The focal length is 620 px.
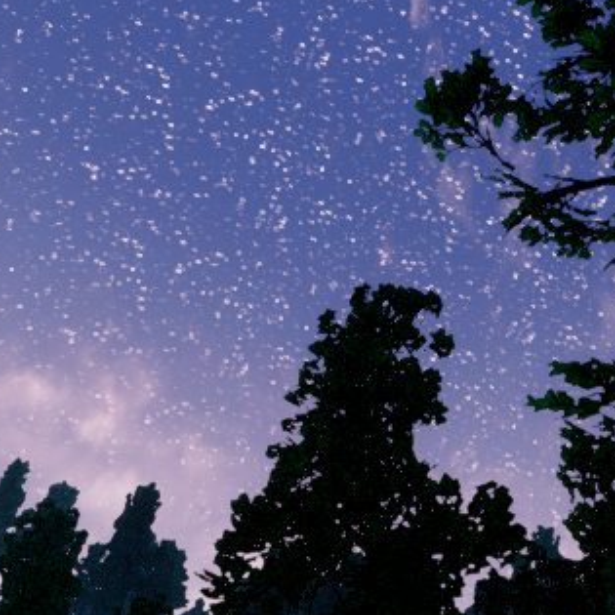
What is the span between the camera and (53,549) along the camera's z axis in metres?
81.0

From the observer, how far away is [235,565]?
33587 mm

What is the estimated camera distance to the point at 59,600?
7796cm

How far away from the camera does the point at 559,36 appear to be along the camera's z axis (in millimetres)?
11153

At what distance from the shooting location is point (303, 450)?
129 feet

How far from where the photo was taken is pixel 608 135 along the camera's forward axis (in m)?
7.49

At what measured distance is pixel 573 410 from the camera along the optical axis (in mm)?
6100

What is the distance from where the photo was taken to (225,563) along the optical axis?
3354cm
